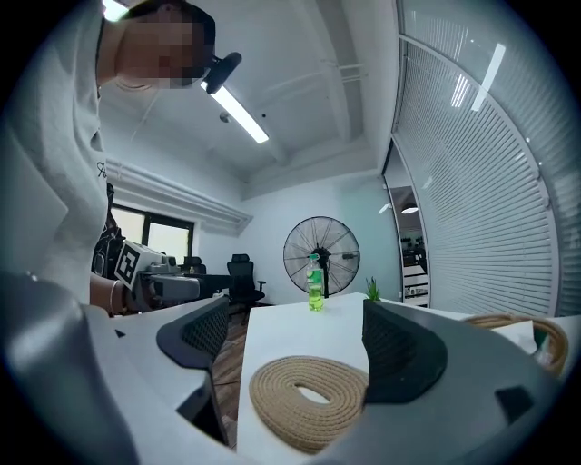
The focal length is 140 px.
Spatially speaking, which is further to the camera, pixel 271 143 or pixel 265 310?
pixel 271 143

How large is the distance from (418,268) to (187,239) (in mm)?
3831

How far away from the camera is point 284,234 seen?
264.2cm

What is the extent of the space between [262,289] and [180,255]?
1.75 m

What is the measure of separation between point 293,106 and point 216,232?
9.178 ft

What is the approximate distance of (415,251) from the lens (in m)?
1.31

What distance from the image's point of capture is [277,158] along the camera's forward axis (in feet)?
9.01

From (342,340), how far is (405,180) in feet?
5.96

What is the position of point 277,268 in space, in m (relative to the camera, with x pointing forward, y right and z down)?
(2.604, -0.288, 0.679)

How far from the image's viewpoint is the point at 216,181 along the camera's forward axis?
262.4cm

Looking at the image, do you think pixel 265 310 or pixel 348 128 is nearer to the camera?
pixel 265 310

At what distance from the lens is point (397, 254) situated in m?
1.81

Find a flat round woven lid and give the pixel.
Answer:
(309,400)

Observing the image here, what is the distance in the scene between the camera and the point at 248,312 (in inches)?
86.51

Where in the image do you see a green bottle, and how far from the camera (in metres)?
(315, 283), 0.549 metres

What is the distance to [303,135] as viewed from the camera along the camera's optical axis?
2492 millimetres

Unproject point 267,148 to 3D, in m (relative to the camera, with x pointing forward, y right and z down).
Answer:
(2.460, -0.495, -1.690)

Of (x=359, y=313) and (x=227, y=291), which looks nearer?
(x=359, y=313)

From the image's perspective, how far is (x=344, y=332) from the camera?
335 millimetres
